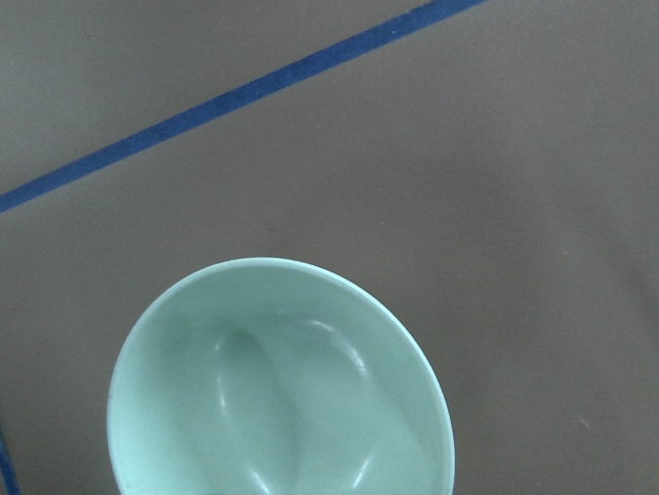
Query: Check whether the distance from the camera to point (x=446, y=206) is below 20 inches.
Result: Yes
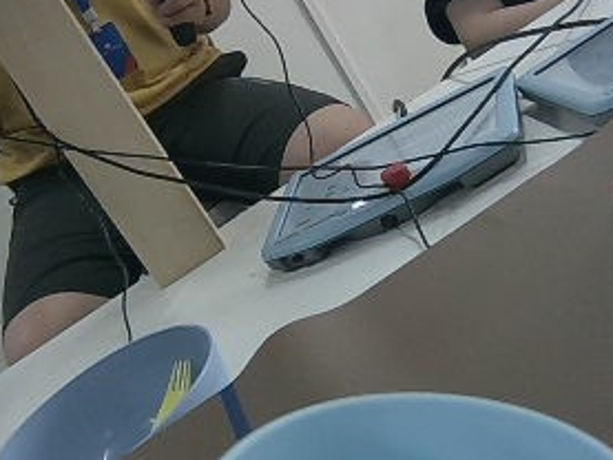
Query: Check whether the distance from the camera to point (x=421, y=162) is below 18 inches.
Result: No
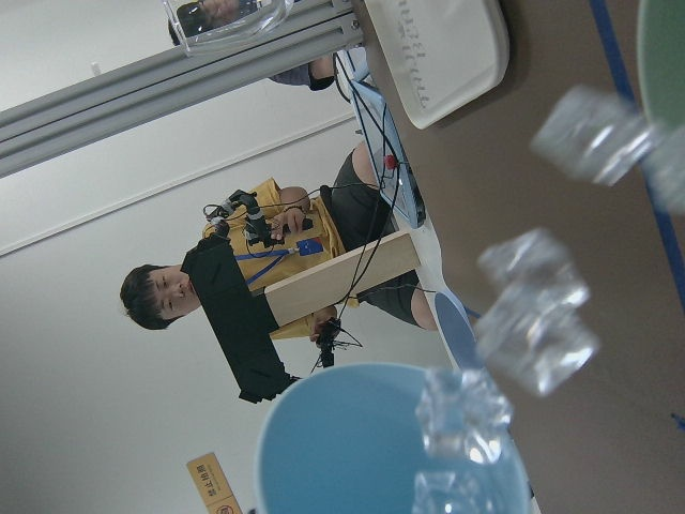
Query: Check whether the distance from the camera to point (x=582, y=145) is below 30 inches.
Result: Yes
